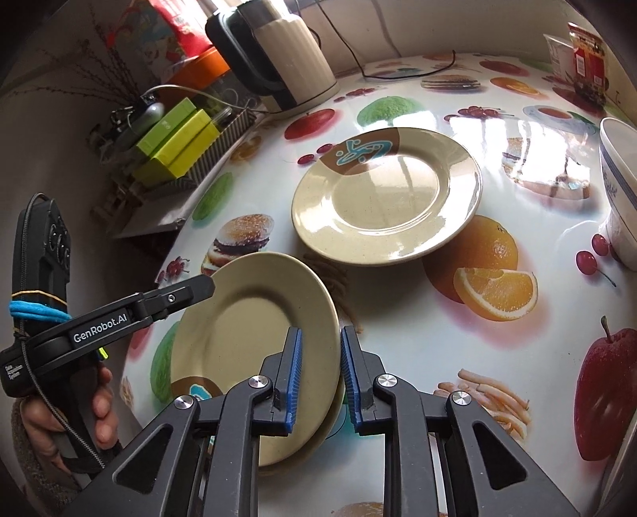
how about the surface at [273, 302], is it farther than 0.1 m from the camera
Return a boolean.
True
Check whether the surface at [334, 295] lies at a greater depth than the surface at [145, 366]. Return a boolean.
False
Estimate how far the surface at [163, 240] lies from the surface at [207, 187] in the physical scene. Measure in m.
Approximately 0.565 m.
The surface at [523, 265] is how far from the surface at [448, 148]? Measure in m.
The distance is about 0.106 m.
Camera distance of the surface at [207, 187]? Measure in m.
I'd estimate 0.404 m.
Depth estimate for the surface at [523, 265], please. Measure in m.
Estimated at 0.110 m.
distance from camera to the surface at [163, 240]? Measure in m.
0.808 m or so.
